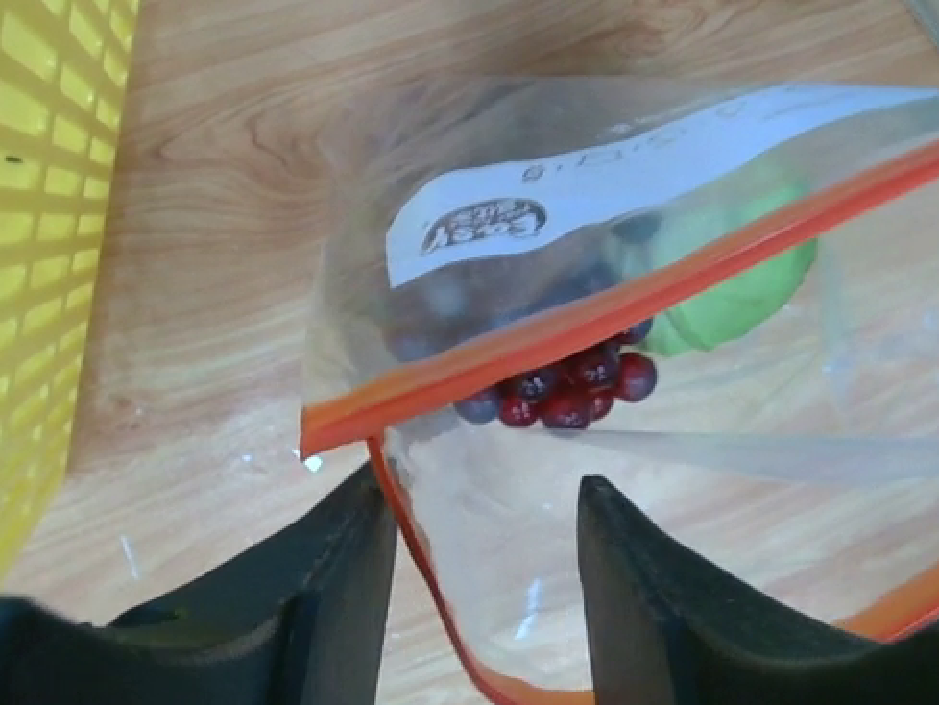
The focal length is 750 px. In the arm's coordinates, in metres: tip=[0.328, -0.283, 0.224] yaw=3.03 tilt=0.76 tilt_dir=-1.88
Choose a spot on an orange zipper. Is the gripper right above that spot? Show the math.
Orange zipper: at (413, 388)
Spot straight below the gripper: (411, 371)
Gap right in the image ≈ -0.016 m
Gap up in the image ≈ 0.022 m (measured in the arm's xy plane; from this camera angle, the point appears below the landing spot)
Image right, in the arm's axes = (cos(yaw), sin(yaw)) = (cos(3.03), sin(3.03)) = (-0.994, 0.111)
Image up, in the arm's axes = (-sin(yaw), cos(yaw)) = (-0.111, -0.994)
Move = gap right · image right + gap up · image up = -0.016 · (-0.994, 0.111) + 0.022 · (-0.111, -0.994) = (0.013, -0.024) m
New position = tip + move = (0.328, -0.283) + (0.013, -0.024) = (0.341, -0.307) m
Length of the move = √(0.013² + (-0.024)²) = 0.027 m
Lined up (within 0.02 m)? 0.027 ≥ 0.02, so no
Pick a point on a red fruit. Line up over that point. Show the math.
Red fruit: at (636, 383)
Spot straight below the gripper: (411, 371)
Gap right in the image ≈ 0.078 m
Gap up in the image ≈ 0.005 m
Image right, in the arm's axes = (cos(yaw), sin(yaw)) = (cos(3.03), sin(3.03)) = (-0.994, 0.111)
Image up, in the arm's axes = (-sin(yaw), cos(yaw)) = (-0.111, -0.994)
Move = gap right · image right + gap up · image up = 0.078 · (-0.994, 0.111) + 0.005 · (-0.111, -0.994) = (-0.078, 0.004) m
New position = tip + move = (0.328, -0.283) + (-0.078, 0.004) = (0.250, -0.279) m
Length of the move = √((-0.078)² + 0.004²) = 0.078 m
Already lined up (within 0.02 m)? 0.078 ≥ 0.02, so no
